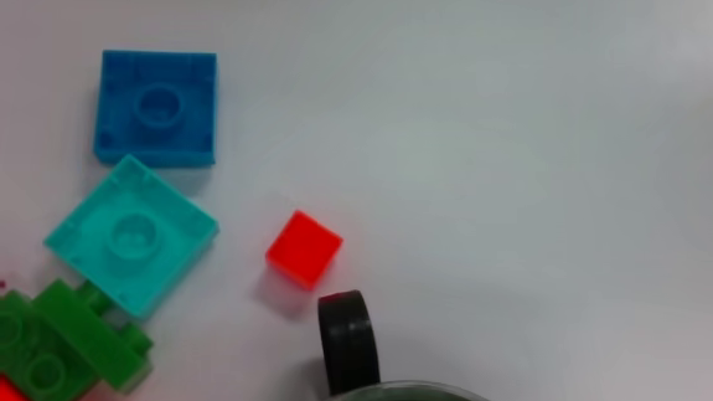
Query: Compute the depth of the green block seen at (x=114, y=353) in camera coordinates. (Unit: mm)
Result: 186 mm.
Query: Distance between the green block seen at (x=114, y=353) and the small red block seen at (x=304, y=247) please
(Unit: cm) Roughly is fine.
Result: 5 cm.
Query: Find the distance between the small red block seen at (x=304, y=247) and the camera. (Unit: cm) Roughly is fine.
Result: 21 cm.
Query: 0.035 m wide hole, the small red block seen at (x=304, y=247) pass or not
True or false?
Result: True.
